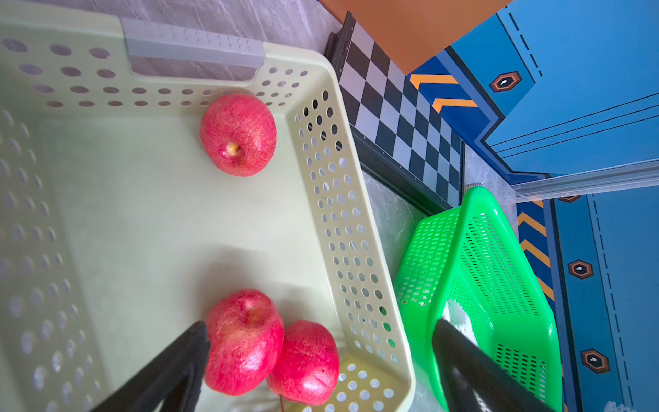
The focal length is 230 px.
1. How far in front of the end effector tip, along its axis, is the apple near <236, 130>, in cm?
11.5 centimeters or so.
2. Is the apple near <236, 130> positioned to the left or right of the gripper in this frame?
Left for the apple near <236, 130>.
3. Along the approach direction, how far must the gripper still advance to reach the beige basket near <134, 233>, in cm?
Looks like 8.0 centimeters.
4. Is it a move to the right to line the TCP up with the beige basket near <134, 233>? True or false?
False
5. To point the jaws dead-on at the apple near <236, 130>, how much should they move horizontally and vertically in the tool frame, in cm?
Go 6.4 centimeters left and 5.5 centimeters up.
